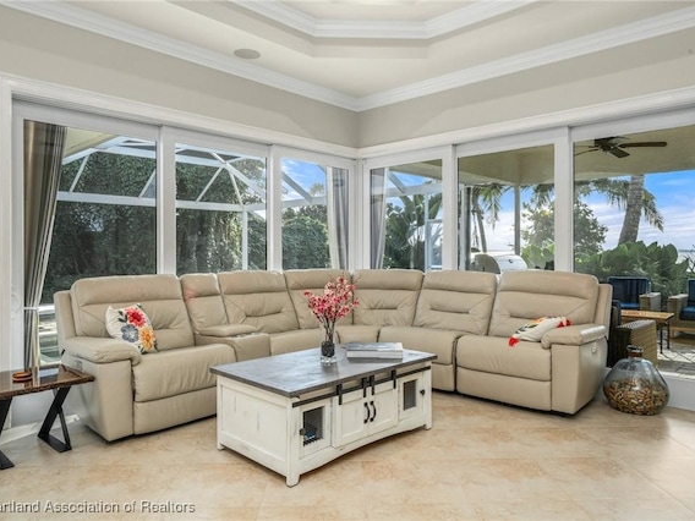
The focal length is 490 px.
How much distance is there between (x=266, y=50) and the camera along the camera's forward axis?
4.19m

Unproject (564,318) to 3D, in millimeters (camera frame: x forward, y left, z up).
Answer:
(3665, -1647, -441)

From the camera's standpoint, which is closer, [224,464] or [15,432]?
[224,464]

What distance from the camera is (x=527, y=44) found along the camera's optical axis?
13.2ft

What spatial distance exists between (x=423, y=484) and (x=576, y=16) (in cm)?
336

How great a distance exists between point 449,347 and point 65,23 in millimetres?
3702

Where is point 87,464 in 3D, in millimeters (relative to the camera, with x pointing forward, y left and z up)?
(2734, 1422, -1116)

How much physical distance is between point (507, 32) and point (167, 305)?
11.0ft

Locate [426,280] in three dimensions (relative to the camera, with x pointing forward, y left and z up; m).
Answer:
(4.79, -0.78, -0.20)

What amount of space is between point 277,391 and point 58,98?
2.64 m

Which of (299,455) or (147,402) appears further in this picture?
(147,402)

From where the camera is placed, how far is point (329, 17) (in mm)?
3936

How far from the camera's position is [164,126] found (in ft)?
13.6

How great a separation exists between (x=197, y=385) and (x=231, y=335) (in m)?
0.50

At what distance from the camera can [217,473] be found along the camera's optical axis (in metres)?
2.59

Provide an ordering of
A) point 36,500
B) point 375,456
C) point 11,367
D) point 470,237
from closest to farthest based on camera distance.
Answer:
point 36,500
point 375,456
point 11,367
point 470,237

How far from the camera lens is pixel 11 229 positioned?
334 centimetres

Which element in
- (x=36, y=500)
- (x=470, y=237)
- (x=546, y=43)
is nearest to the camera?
(x=36, y=500)

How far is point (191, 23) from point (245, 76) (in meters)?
0.89

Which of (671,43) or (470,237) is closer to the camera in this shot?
(671,43)

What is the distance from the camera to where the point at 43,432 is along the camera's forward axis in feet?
10.2

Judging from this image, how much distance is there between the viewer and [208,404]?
337 centimetres

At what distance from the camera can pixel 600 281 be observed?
4.05 meters
